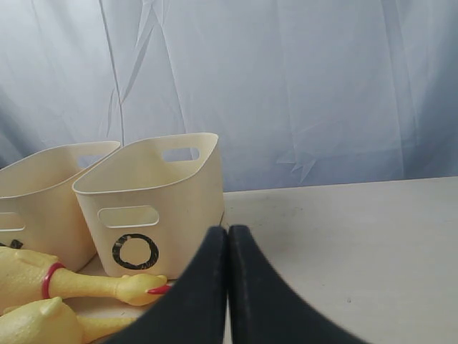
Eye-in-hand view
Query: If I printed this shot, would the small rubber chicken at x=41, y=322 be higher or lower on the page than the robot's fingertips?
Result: In the shot, the small rubber chicken at x=41, y=322 appears lower than the robot's fingertips.
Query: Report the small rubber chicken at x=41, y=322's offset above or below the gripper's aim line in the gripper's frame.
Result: It's 20.0 centimetres down.
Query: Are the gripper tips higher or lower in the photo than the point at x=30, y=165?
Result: The gripper tips are lower in the photo.
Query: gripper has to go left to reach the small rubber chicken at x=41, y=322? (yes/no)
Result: Yes.
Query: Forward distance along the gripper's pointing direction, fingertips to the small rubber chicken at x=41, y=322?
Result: It's 17.0 centimetres.
